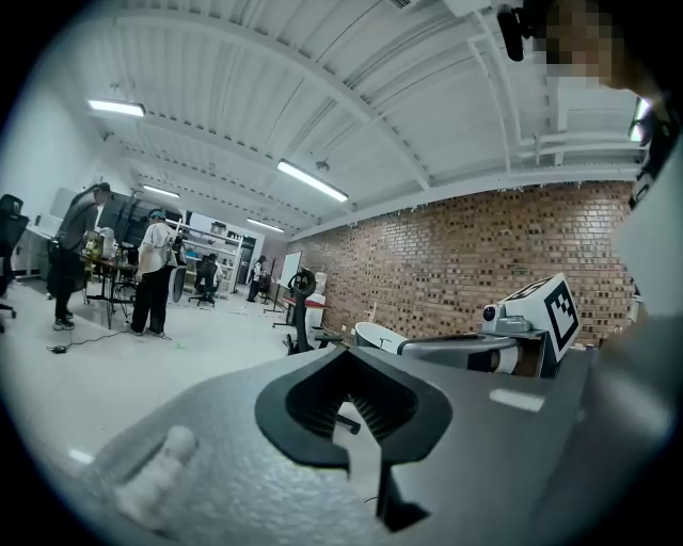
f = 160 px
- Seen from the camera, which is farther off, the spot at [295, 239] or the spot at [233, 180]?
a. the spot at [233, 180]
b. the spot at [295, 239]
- b
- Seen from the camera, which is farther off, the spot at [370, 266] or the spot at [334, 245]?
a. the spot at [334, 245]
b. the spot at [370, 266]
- a
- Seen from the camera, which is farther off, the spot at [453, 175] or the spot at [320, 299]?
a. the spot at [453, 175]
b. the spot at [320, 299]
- b
